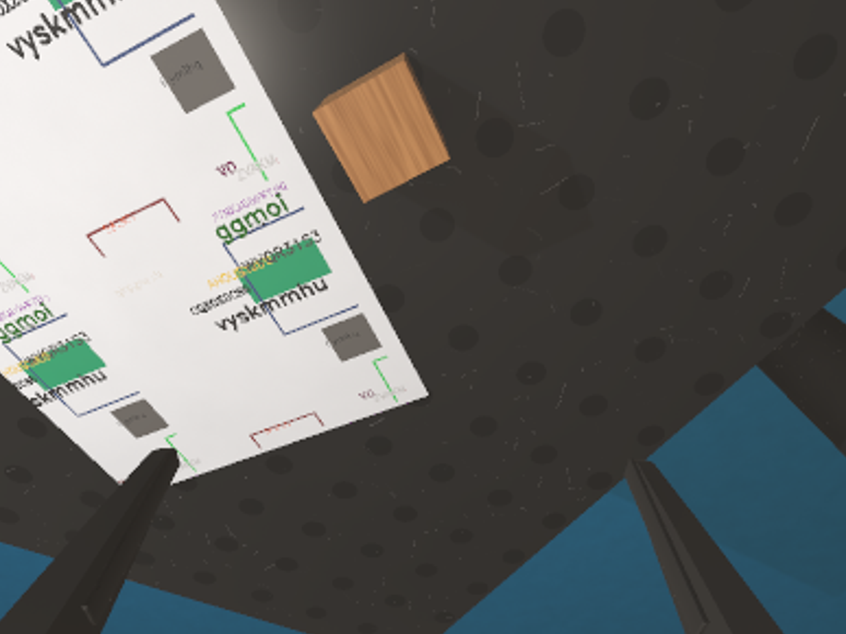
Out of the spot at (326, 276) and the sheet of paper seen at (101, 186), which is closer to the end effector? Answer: the spot at (326, 276)
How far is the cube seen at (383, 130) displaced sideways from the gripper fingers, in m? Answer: left by 0.010 m
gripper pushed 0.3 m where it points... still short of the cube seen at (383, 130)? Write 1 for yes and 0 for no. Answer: 0
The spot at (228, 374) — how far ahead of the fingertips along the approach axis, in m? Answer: ~0.144 m
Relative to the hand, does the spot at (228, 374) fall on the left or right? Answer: left
